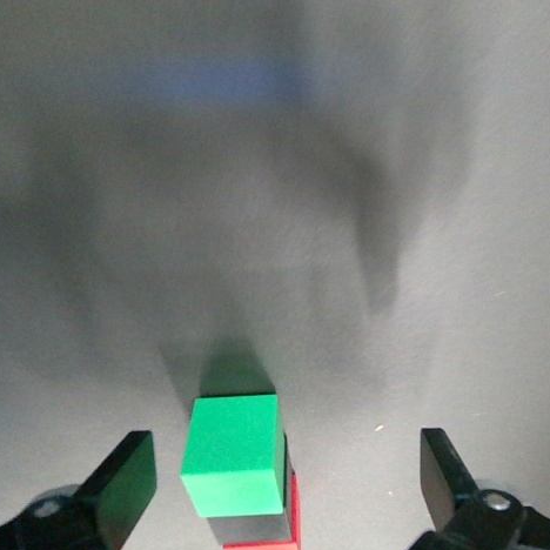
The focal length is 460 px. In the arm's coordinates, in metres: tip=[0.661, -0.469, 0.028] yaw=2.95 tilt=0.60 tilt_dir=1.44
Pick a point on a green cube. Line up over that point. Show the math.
Green cube: pixel (232, 453)
Spot straight below the gripper: (288, 384)
Gap right in the image: about -0.021 m
Gap up in the image: about 0.001 m
Image right, in the arm's axes = (cos(yaw), sin(yaw)) = (cos(2.95), sin(2.95)) = (-0.982, 0.190)
Image up, in the arm's axes = (-sin(yaw), cos(yaw)) = (-0.190, -0.982)
Move = gap right * image right + gap up * image up = -0.021 * (-0.982, 0.190) + 0.001 * (-0.190, -0.982) = (0.020, -0.005) m
New position = tip + move = (0.661, -0.469) + (0.020, -0.005) = (0.681, -0.474) m
Distance to move = sqrt(0.020^2 + (-0.005)^2) = 0.021 m
Lined up before moving (within 0.02 m)? 0.021 >= 0.02, so no
